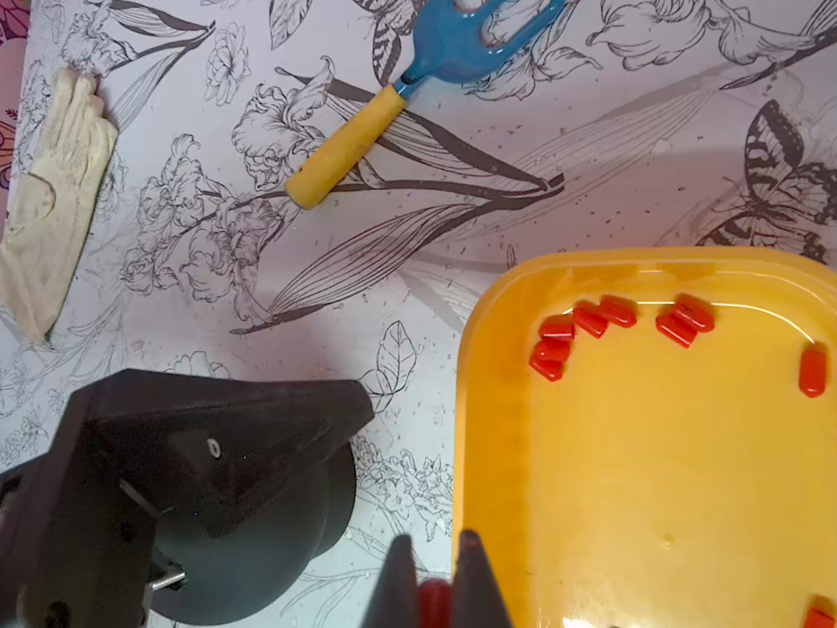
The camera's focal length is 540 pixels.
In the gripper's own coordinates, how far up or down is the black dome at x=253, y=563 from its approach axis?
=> down: 6.4 in
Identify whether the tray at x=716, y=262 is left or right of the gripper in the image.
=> right
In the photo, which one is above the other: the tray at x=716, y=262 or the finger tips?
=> the tray at x=716, y=262
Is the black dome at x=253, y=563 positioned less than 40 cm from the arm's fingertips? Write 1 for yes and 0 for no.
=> 1
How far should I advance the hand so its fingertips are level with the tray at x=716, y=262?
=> 4.7 in
